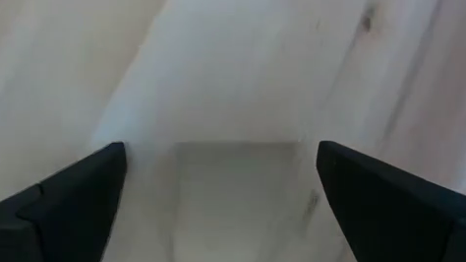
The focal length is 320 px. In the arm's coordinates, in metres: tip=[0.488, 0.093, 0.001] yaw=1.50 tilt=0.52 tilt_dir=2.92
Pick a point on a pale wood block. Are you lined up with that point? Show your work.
Pale wood block: at (234, 201)
Going straight down, the gripper lands at: (219, 157)
Error right in the image ≈ 0.005 m
Error up in the image ≈ -0.016 m
Image right, in the arm's axes = (cos(yaw), sin(yaw)) = (cos(1.50), sin(1.50)) = (0.071, 0.997)
Image up, in the arm's axes = (-sin(yaw), cos(yaw)) = (-0.997, 0.071)
Move = error right × image right + error up × image up = 0.005 × (0.071, 0.997) + (-0.016) × (-0.997, 0.071) = (0.016, 0.004) m
Target = tip + move = (0.488, 0.093) + (0.016, 0.004) = (0.504, 0.097) m
Distance to move = √(0.016² + 0.004²) = 0.016 m
Lined up (within 0.02 m)? 0.016 < 0.02, so yes
